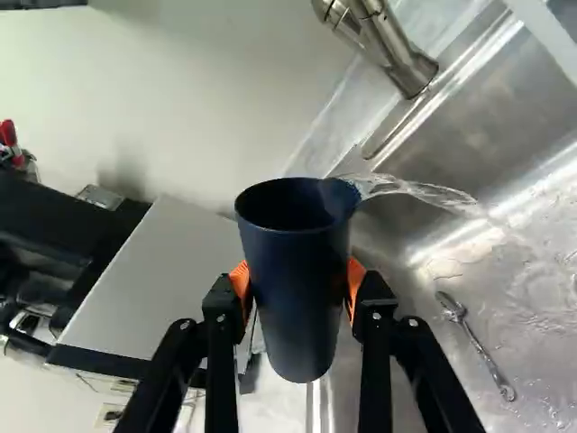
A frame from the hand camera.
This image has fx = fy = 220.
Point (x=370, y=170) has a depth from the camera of 0.37 metres.
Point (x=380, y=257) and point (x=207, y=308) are 0.39 metres apart.
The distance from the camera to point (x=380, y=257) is 0.44 metres.
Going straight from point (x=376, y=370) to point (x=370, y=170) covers 0.33 metres.
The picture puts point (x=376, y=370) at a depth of 0.10 metres.
